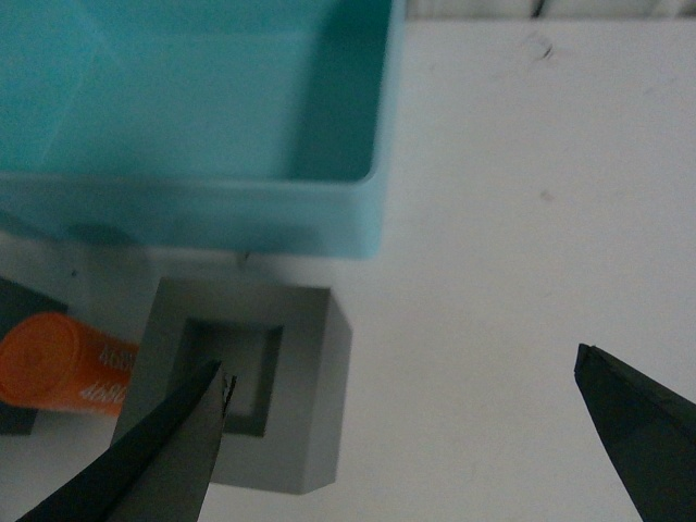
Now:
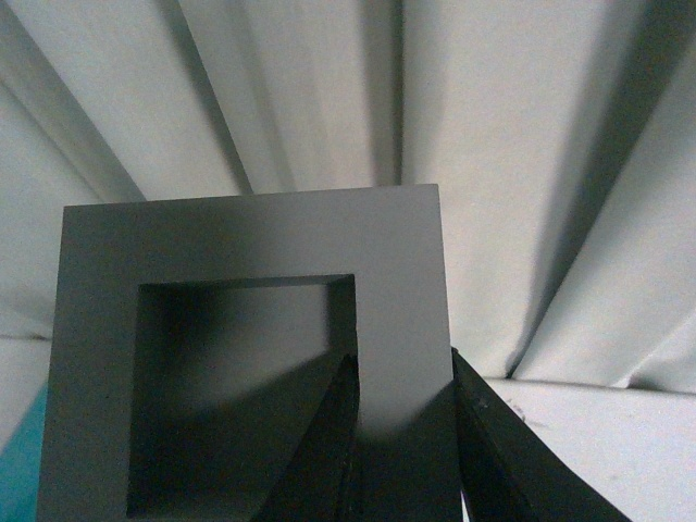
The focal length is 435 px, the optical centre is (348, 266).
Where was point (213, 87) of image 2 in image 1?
out of view
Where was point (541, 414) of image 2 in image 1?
[571, 45]
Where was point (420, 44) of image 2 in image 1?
out of view
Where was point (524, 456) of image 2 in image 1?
on the gripper
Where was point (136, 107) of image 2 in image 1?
out of view
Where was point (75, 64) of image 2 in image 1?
out of view
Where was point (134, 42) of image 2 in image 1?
out of view
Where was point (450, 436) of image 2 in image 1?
on the gripper
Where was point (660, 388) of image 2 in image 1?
out of view
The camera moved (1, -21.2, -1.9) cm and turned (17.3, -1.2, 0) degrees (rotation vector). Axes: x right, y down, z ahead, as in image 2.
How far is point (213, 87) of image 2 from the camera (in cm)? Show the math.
In image 1: out of view, so can't triangulate
Estimated depth ≈ 22.2 cm
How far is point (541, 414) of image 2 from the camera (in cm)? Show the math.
In image 1: (571, 45)
Lens distortion: small
With the camera's turn undone = (571, 45) rotated by (-17.3, 1.2, 0) degrees = (560, 191)
Disparity in y = 191 − 414 = -223 px
Pixels from centre = 191 − 266 = -75 px
Depth = (focal length × move down − pixels from centre × move ahead) / disparity = (435 × (-21.2) − (-75) × (-1.9)) / (-223) = (-9222 − 142.5) / (-223) = -9364.5 / (-223) = 42.0 cm
